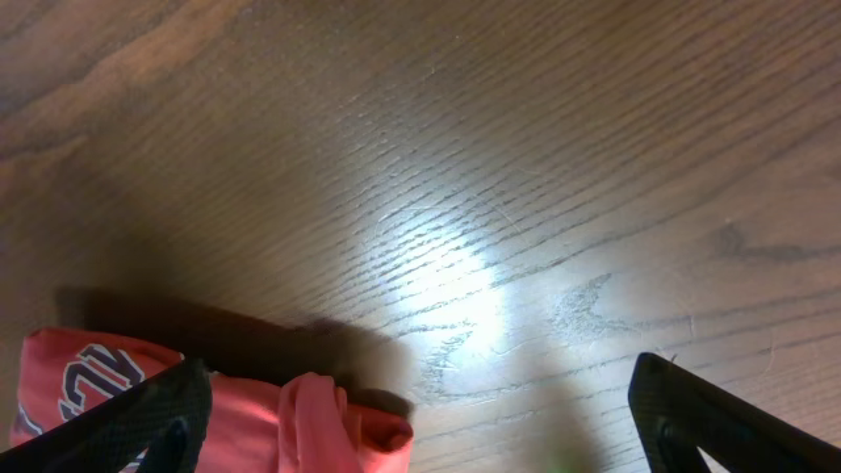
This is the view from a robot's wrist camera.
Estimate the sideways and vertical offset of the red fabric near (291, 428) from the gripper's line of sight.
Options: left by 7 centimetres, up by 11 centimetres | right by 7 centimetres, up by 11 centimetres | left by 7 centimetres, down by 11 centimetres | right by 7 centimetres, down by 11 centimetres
left by 7 centimetres, down by 11 centimetres
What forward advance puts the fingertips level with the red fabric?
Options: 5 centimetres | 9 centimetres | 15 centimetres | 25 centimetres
9 centimetres
